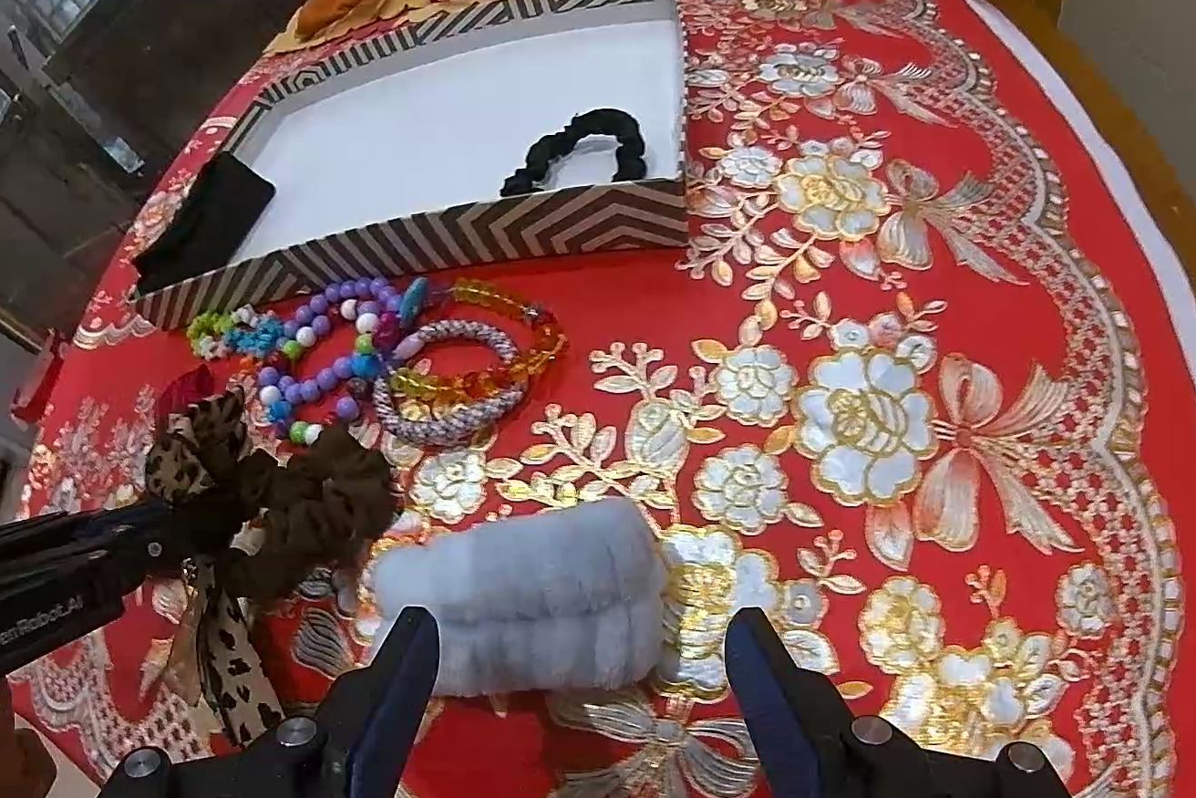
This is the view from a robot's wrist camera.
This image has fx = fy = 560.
To pick up the pale blue fluffy roll, how wide is it across?
=> around 4.4 cm
Looking at this photo, is the pale blue fluffy roll or the black scrunchie farther from where the picture was taken?
=> the black scrunchie
What's the straight distance from the black scrunchie at pixel (611, 122) over to the pale blue fluffy roll at pixel (545, 600)?
=> around 20.8 cm
